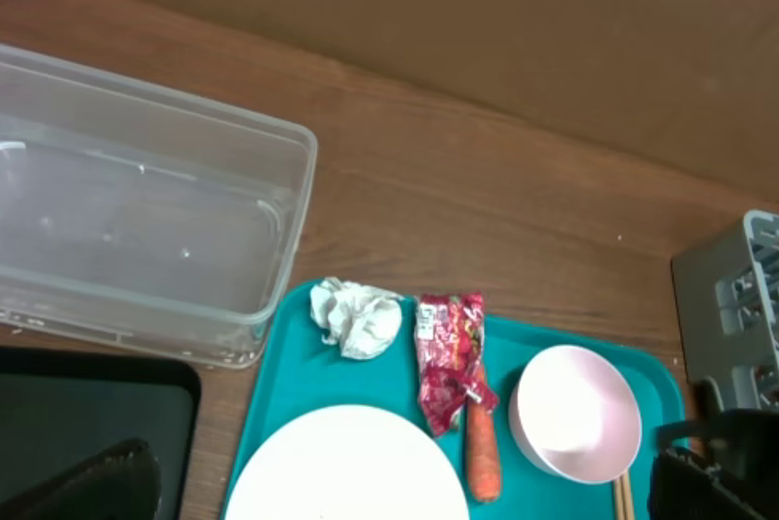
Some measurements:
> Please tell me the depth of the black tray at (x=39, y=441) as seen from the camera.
0.380 metres
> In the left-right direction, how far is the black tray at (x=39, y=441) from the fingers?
0.272 metres left
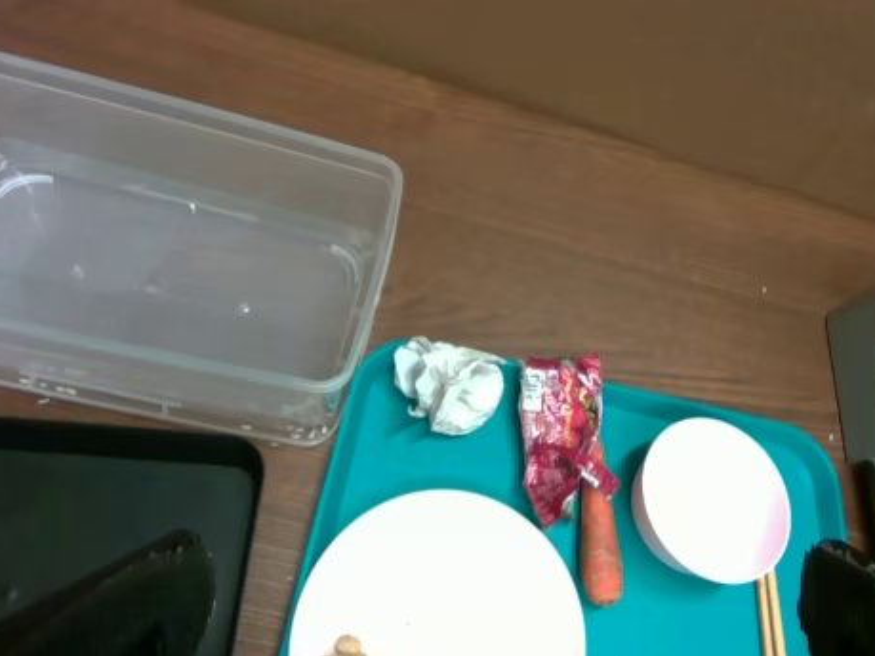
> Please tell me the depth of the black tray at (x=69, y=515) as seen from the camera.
0.384 metres
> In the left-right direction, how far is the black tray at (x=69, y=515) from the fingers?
0.275 metres left
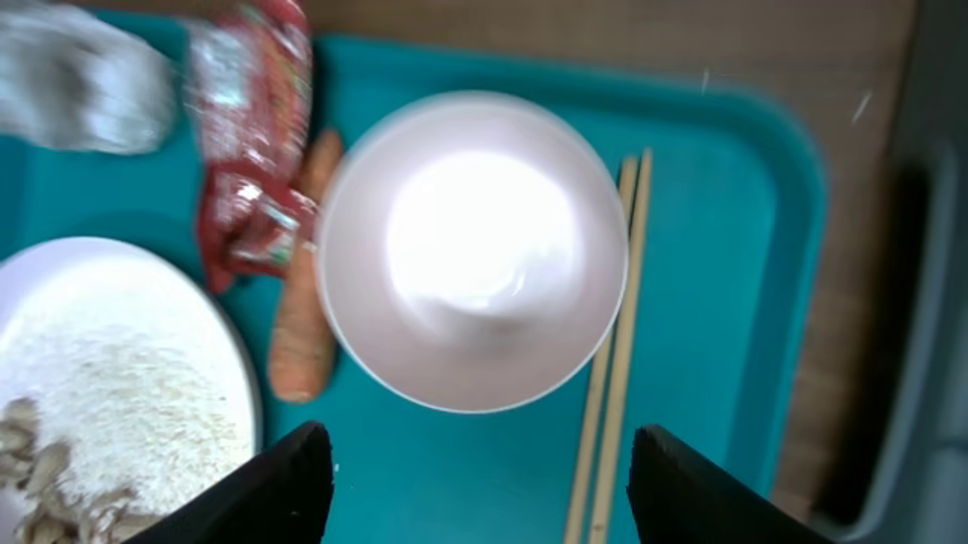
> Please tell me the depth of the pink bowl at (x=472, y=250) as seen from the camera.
0.212 metres
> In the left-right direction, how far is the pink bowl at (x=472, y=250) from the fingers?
0.004 metres left
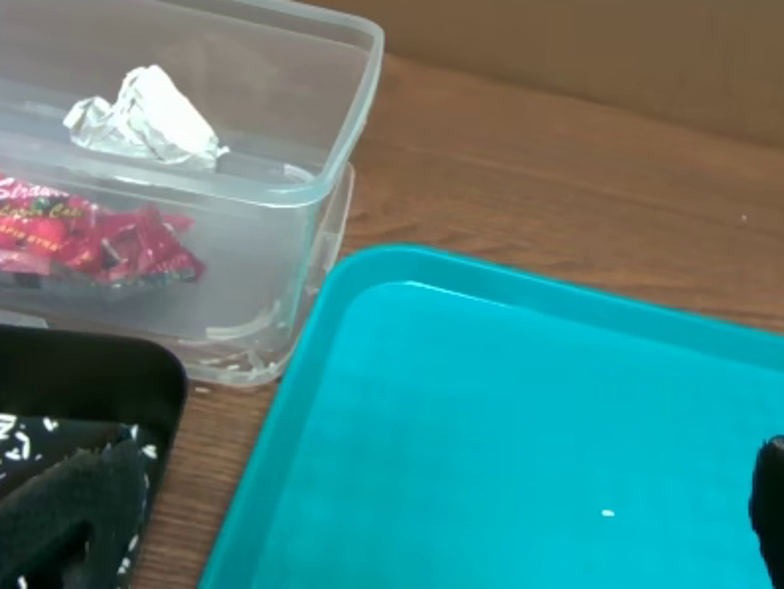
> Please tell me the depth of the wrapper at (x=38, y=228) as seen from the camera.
0.241 metres
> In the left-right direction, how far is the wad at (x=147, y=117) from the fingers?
0.157 metres left
